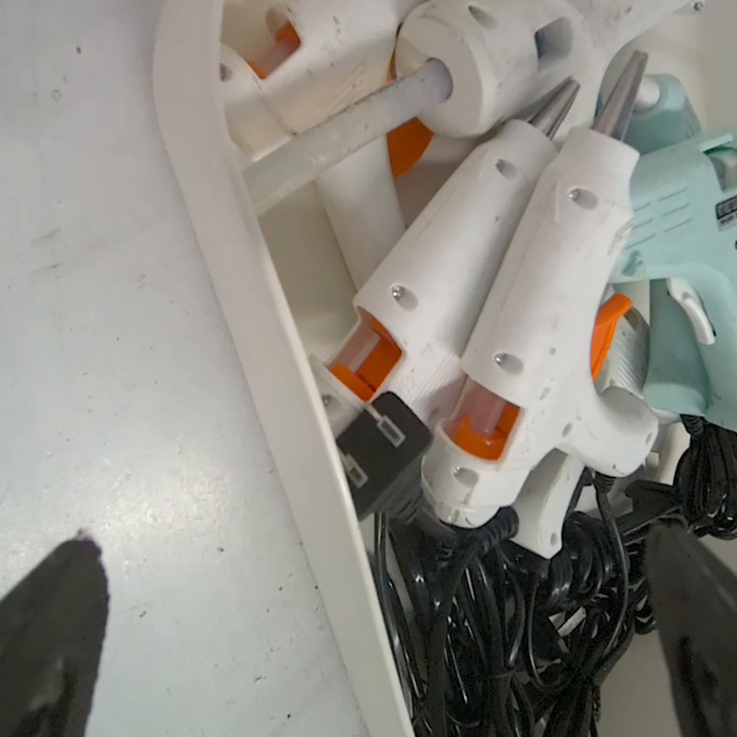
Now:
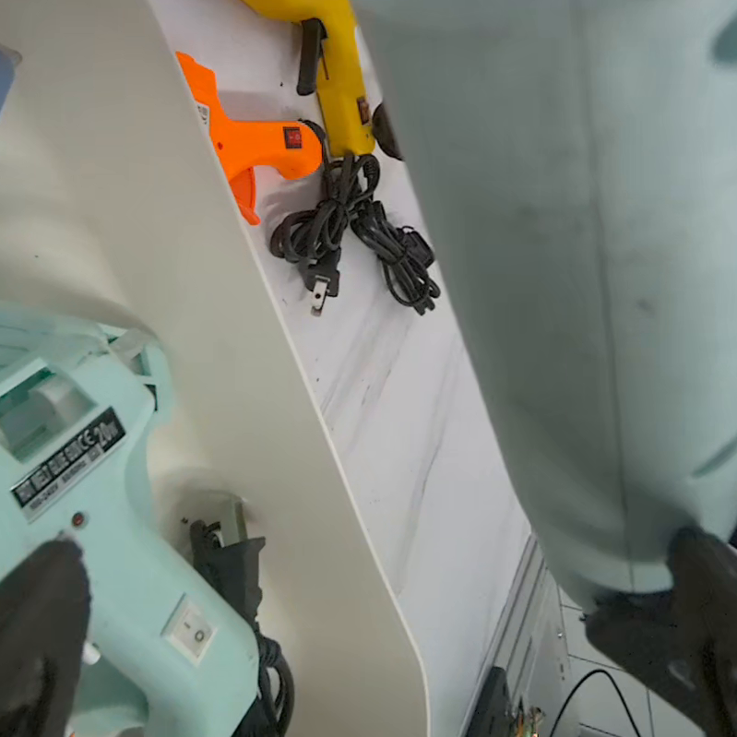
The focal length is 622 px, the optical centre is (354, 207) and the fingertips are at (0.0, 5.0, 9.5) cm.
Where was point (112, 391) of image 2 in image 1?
out of view
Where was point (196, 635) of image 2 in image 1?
out of view
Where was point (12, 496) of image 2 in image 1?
[715, 210]
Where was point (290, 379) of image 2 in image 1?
out of view
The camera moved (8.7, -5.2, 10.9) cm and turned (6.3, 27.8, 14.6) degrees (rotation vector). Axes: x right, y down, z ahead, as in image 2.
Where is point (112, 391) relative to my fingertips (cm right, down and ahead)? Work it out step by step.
Same point in image 1: out of view, so can't triangulate
Depth by eye: about 16.3 cm
Right of the camera: about -6.4 cm
Down from the camera: about 4.5 cm
From the fingertips = (right, down, depth) - fingertips = (-6.4, 4.5, 16.3) - (0.0, 5.0, 9.5) = (-6.4, -0.5, 6.8) cm
Is that point where the fingertips would close? no
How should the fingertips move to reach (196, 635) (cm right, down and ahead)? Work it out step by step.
Same point in image 1: out of view, so can't triangulate
Depth by eye: about 16.5 cm
Right of the camera: about -4.3 cm
Down from the camera: about 10.6 cm
From the fingertips = (right, down, depth) - fingertips = (-4.3, 10.6, 16.5) - (0.0, 5.0, 9.5) = (-4.3, 5.6, 7.0) cm
Is that point where the fingertips would close? no
